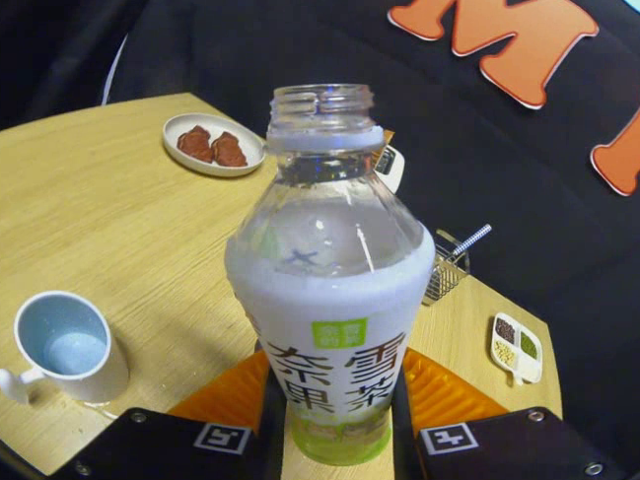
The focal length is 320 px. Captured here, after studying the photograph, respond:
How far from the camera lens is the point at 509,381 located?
44.3 centimetres

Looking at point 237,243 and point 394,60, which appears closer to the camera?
point 237,243

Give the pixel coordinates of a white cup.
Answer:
(67, 346)

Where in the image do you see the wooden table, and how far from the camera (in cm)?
(96, 213), 35.3 cm

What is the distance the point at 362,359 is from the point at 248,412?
0.158 ft

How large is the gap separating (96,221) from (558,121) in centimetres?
76.8

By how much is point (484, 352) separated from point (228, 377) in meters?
0.519

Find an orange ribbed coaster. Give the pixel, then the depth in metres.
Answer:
(436, 395), 0.100 metres

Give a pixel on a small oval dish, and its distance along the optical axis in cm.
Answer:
(212, 144), 57.7 cm

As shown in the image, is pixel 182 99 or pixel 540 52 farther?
pixel 182 99

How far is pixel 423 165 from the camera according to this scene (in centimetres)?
60.4

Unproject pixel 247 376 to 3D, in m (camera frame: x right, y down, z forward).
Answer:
(-0.031, 0.065, 0.120)

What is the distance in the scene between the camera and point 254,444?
0.075m

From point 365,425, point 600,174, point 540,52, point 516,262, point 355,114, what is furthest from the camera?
point 516,262

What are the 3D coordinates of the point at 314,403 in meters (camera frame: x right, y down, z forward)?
(-0.003, 0.068, 0.103)

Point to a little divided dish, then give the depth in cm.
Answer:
(516,346), 49.0 cm

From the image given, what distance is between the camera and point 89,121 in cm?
47.4

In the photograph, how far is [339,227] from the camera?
2.99 inches

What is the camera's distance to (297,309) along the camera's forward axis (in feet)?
0.238

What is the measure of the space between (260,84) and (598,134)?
0.744 m

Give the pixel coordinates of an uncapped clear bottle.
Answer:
(332,282)

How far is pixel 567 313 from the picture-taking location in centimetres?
61.8

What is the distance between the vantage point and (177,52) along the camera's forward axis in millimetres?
715
